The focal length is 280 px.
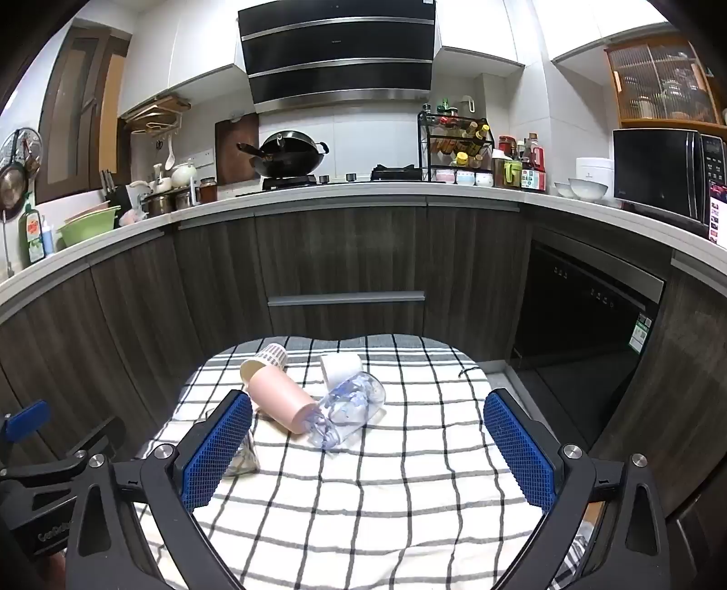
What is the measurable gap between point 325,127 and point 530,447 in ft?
5.121

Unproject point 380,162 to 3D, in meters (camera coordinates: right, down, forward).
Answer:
(0.061, -0.786, 1.315)

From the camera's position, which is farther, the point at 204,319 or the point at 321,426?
the point at 204,319

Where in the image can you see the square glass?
(246, 458)

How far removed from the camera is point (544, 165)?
0.870 meters

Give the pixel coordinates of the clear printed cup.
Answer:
(349, 408)

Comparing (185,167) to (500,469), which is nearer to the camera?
(500,469)

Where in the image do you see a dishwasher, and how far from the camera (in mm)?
[586,326], 610 mm

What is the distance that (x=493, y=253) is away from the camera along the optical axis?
3.109 ft

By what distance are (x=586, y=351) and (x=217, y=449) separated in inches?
33.76

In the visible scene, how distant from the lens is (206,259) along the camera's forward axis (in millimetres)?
945

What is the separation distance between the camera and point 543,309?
2.790 ft

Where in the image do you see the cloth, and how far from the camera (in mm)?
(363, 499), 290 mm

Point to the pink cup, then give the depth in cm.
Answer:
[284, 402], 38.3 cm

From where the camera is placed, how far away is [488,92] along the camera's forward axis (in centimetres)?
100.5

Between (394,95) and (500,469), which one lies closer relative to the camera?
(500,469)

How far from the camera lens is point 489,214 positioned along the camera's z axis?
34.87 inches

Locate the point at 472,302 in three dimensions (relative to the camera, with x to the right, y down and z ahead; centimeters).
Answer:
(40.4, -3.8, 103.7)

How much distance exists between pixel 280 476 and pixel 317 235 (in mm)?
777

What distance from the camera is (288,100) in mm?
1060

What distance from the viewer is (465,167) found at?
1107mm

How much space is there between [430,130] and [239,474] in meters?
1.406
